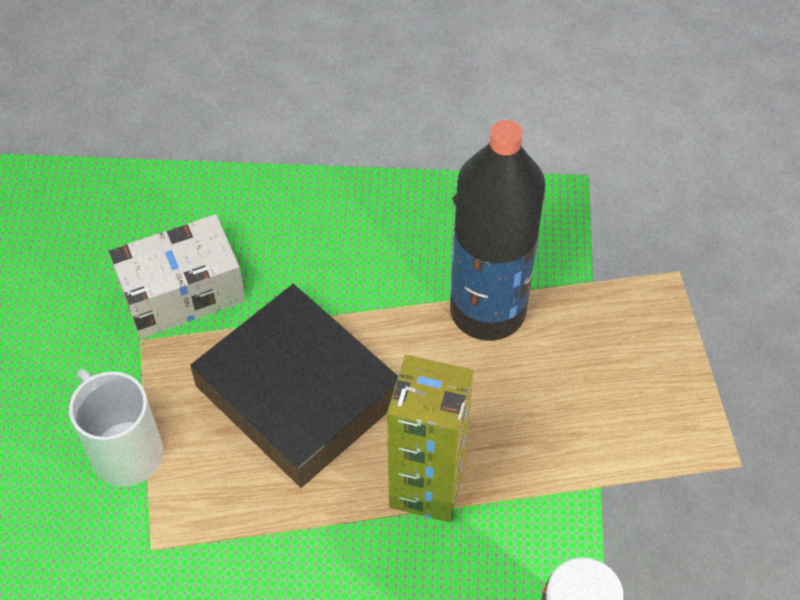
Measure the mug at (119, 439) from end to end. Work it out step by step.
Physical span ≈ 12.6 cm
Endpoints: (97, 375), (135, 484)
Span in pixels = sqrt((135 - 97)^2 + (484 - 375)^2) = 115 px
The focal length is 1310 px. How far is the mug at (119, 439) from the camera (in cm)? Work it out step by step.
Distance = focal length * physical span / span in pixels = 1310 * 12.6 / 115 = 143.5 cm
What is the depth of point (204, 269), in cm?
144.4
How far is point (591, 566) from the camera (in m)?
1.180
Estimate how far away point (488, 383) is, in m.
1.447
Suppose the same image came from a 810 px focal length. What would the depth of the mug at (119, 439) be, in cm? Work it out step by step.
Distance = focal length * physical span / span in pixels = 810 * 12.6 / 115 = 88.7 cm
